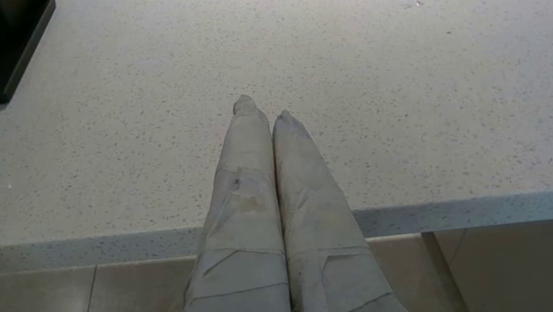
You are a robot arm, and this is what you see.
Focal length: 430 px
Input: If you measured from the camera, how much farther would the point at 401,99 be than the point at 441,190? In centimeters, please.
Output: 7.1
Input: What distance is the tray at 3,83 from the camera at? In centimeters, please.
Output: 42.2
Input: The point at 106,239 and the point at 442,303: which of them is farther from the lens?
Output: point at 442,303
